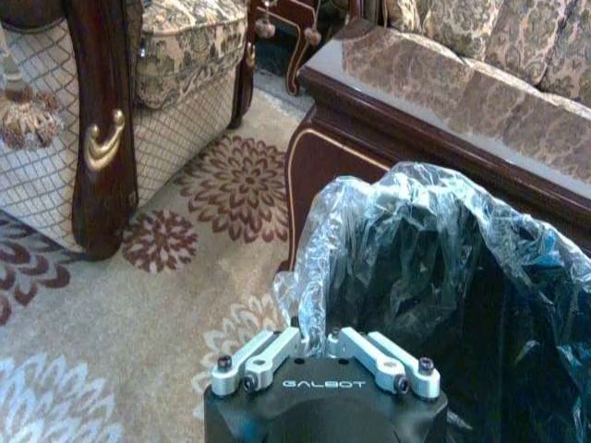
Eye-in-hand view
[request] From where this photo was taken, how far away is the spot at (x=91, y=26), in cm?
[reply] It's about 55.8 cm away.
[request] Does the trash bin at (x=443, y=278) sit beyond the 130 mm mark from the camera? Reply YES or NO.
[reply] YES
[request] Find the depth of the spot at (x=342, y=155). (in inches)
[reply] The spot at (x=342, y=155) sits about 26.3 in away.
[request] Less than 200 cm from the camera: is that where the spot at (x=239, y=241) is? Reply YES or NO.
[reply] YES
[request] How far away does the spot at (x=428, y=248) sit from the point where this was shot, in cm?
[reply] Roughly 22.9 cm.
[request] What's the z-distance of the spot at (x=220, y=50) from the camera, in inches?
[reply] 36.9 in from the camera.
